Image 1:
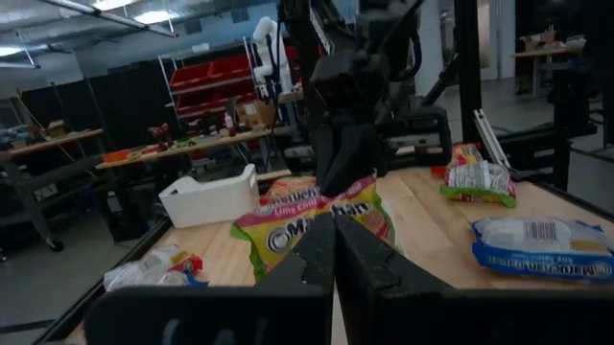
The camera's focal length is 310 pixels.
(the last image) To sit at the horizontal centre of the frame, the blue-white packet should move left.
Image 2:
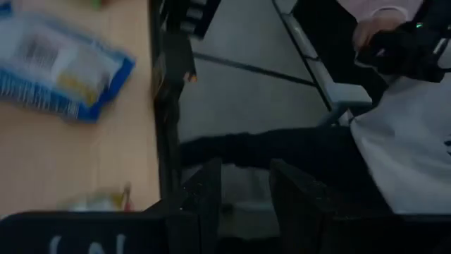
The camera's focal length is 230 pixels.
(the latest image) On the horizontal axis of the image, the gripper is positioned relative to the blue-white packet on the right.
